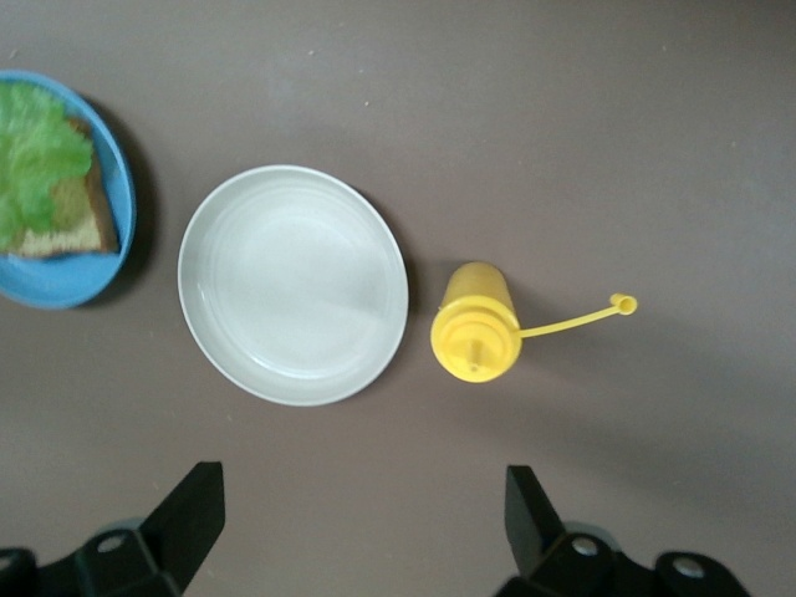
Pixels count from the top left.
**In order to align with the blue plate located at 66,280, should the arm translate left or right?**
left

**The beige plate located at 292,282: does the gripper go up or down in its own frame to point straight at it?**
up

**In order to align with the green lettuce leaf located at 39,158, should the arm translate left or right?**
left

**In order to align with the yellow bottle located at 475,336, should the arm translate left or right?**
right

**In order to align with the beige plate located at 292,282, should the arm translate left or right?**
left

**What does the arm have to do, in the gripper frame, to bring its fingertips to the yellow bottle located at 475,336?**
right by 5cm, up by 3cm, forward by 8cm

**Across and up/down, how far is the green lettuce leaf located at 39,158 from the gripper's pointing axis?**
left by 29cm, up by 15cm

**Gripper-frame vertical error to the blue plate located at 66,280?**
up by 5cm

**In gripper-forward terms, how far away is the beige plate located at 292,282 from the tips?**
approx. 25cm

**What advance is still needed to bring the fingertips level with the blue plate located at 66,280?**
approx. 29cm

